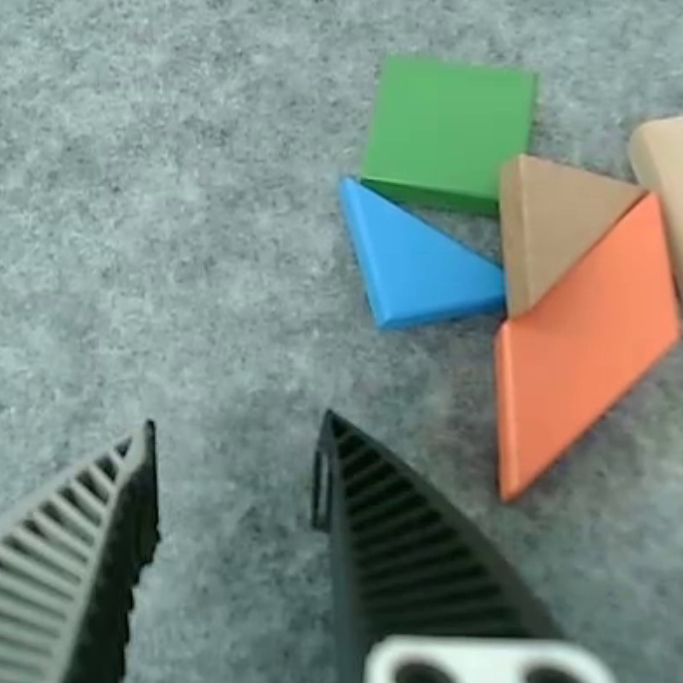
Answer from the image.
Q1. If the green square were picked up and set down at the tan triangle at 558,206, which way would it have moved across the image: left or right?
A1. right

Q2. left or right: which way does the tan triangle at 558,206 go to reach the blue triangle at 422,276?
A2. left

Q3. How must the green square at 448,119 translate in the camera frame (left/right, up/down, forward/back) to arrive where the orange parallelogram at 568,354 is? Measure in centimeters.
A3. 1.4 to the right, 4.8 down, 2.6 back

